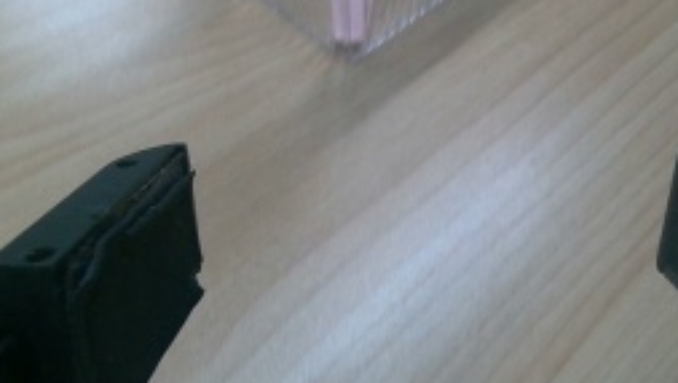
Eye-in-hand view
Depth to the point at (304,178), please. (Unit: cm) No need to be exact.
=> 20 cm.
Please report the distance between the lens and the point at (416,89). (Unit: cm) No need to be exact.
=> 21 cm.
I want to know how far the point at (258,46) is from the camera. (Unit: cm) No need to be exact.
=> 23 cm.
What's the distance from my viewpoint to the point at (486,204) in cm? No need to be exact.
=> 19 cm.
